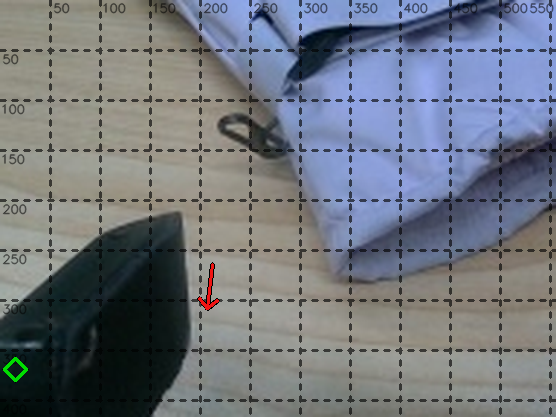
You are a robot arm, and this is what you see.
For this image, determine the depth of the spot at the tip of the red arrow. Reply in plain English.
The distance between the lens and the spot at the tip of the red arrow is 149 mm.

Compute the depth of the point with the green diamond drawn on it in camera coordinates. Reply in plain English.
The z-distance from the camera to the point with the green diamond drawn on it is 65 mm.

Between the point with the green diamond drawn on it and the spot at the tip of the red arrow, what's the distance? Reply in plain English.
The distance of the point with the green diamond drawn on it from the spot at the tip of the red arrow is about 85 mm.

